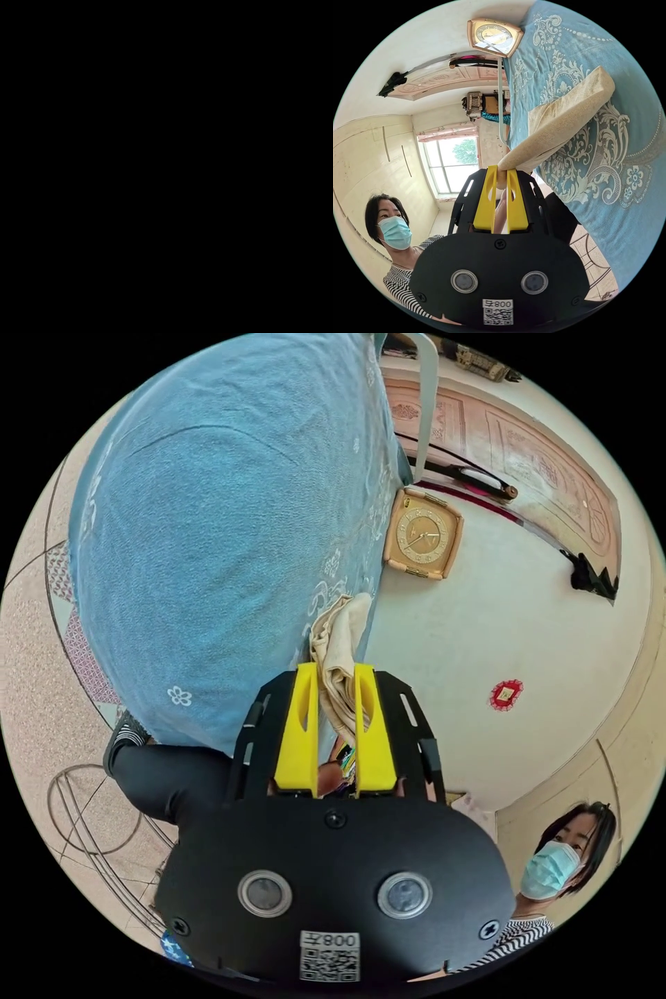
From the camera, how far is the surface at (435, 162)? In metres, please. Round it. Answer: 3.6 m
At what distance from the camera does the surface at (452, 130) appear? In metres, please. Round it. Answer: 2.9 m
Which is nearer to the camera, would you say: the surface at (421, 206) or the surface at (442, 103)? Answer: the surface at (442, 103)
